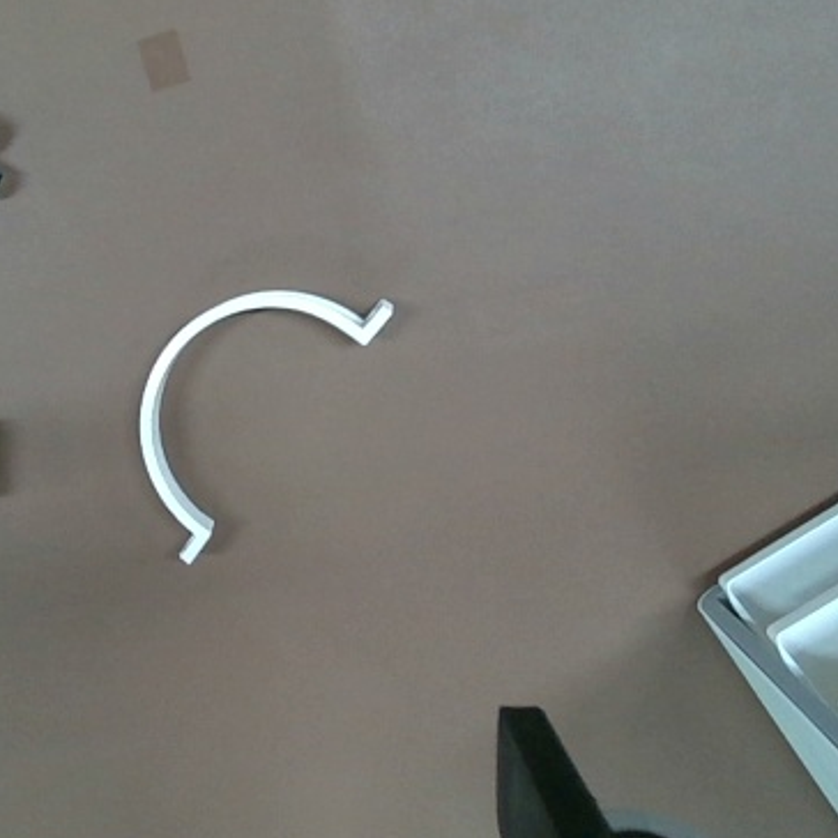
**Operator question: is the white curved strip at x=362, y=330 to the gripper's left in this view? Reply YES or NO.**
NO

